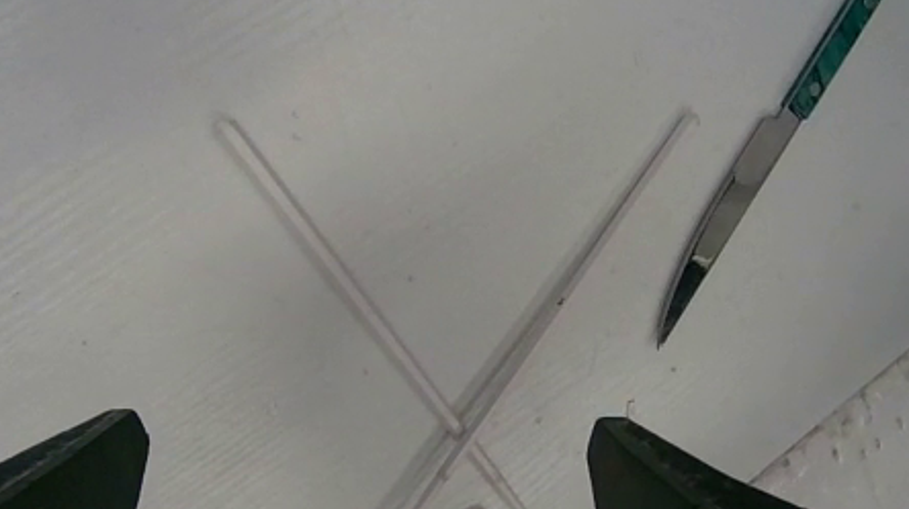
(1) How much approach distance remains between the fingertips and the teal-handled knife at (770, 133)?
A: 12.5 cm
B: 21.2 cm
C: 7.4 cm
Solution: B
(2) Which direction, left or right, aligns the end effector with the teal-handled knife at (770, 133)?
A: left
B: right
Solution: B
